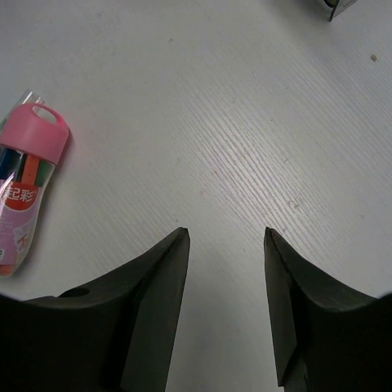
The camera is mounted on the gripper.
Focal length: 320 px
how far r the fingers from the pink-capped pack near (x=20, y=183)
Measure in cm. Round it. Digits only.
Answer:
18
